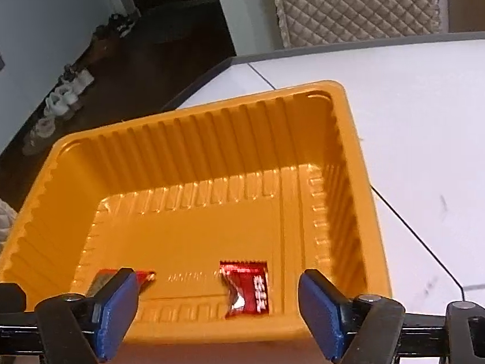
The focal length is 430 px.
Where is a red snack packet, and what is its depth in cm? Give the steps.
Pixel: (246, 279)
Opposite edges: (229, 289), (267, 287)
Size in pixels = √((267 - 229)² + (289 - 287)²) = 38 px
True size ≈ 2.7 cm
Depth = focal length × true size / size in pixels = 430 × 2.7 / 38 = 30.6 cm
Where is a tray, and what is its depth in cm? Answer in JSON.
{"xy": [265, 174], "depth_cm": 38.4}
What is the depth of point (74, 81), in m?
2.361
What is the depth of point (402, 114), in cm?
39.7
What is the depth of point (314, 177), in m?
0.362
